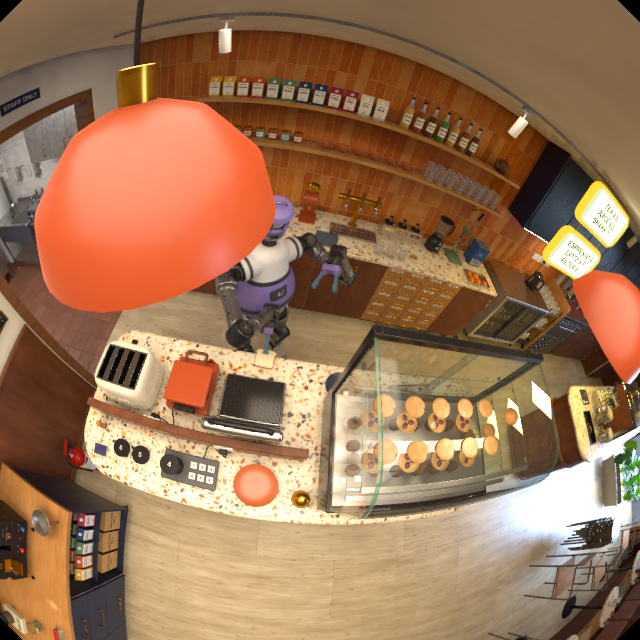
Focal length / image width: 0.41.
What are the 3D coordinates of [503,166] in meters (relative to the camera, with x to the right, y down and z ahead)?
(1.538, -1.286, 1.565)

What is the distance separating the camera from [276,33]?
1.045 metres

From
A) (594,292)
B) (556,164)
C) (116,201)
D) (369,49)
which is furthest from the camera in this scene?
(556,164)

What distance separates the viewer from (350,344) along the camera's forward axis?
8.655ft

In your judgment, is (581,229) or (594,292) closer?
(594,292)

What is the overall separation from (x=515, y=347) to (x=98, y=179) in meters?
4.189

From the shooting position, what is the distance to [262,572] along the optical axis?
4.212 feet

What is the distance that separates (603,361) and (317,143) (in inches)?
236.29

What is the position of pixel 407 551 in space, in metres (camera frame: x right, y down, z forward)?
(0.737, 1.949, 1.524)

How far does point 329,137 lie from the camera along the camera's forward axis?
1.768 metres

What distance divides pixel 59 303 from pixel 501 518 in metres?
5.577

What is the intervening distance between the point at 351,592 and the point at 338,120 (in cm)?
371.8

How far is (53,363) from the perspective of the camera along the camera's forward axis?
1.175 metres

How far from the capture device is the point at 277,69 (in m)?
1.297

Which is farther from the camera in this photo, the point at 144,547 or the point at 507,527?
the point at 507,527

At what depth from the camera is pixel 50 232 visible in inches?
4.70

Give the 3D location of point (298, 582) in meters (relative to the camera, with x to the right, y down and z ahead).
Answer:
(-0.162, 1.980, 1.277)

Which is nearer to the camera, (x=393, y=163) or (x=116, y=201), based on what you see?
(x=116, y=201)

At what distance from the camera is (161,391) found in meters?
1.100

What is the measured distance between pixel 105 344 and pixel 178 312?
0.876 metres

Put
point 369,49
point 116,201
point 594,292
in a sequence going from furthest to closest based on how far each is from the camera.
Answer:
point 369,49 > point 594,292 > point 116,201

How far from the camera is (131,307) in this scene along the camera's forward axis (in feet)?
0.558

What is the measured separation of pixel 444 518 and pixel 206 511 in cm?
203.3
